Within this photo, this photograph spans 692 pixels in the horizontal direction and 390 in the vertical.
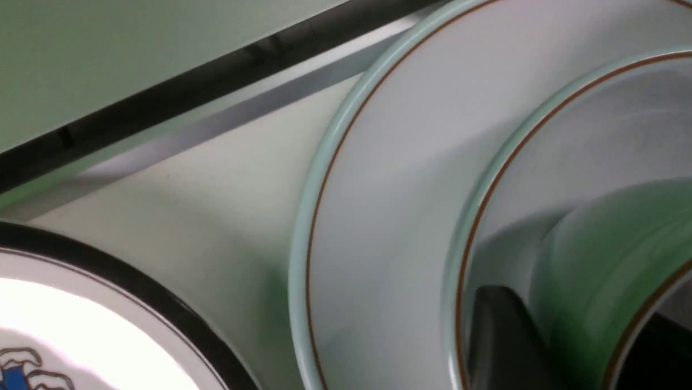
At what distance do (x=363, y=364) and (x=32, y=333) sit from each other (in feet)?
0.295

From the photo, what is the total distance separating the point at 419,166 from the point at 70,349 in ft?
0.354

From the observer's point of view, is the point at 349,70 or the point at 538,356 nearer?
the point at 538,356

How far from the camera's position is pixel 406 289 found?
148 millimetres

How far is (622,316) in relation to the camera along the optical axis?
0.328 feet

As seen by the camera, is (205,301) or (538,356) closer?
(538,356)

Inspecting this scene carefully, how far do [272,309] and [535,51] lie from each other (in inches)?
4.18

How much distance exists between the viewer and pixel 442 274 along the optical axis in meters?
0.149

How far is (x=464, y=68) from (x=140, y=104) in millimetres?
92

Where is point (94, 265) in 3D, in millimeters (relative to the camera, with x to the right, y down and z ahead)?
(-62, 17, 126)

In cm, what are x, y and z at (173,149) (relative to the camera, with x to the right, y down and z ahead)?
(-5.0, -1.3, 14.9)

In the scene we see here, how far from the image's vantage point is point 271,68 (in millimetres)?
150

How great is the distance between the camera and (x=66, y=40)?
0.144 m

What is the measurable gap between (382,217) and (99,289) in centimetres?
7.6

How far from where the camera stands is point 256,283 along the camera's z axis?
0.498 feet

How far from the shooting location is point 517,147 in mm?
150

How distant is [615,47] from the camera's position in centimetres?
14.7

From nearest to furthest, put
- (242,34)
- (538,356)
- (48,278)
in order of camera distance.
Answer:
(538,356), (48,278), (242,34)

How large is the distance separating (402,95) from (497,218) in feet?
0.154

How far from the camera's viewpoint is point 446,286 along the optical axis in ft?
0.489

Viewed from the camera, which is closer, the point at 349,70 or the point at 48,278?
the point at 48,278

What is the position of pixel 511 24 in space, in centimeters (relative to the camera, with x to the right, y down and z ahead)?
(4.6, -4.7, 14.1)

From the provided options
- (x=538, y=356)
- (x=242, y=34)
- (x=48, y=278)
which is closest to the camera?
(x=538, y=356)
